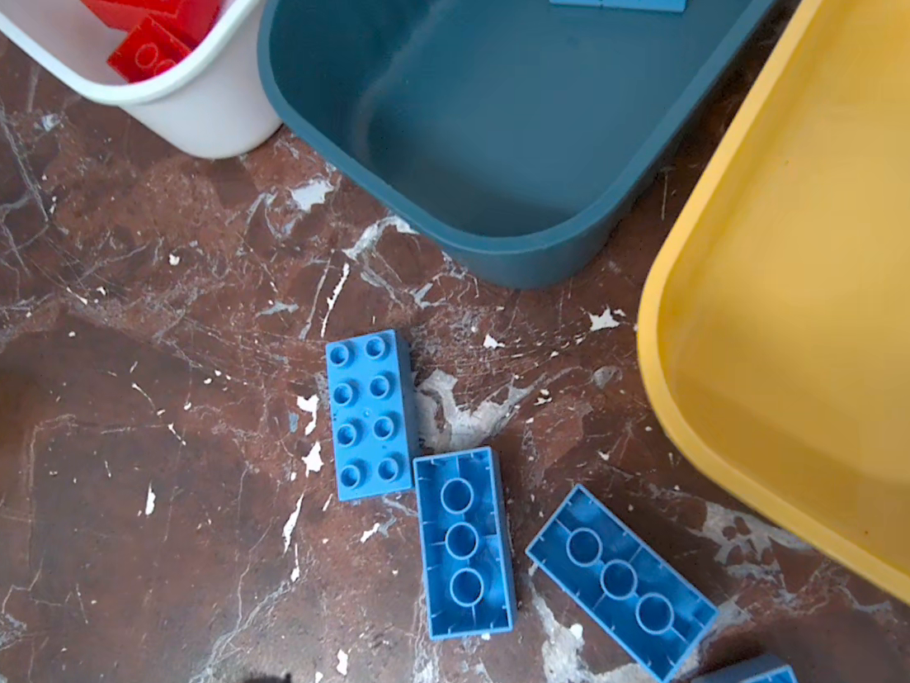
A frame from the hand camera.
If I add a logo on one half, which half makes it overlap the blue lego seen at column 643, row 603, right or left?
right
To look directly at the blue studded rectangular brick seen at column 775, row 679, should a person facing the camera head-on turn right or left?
left
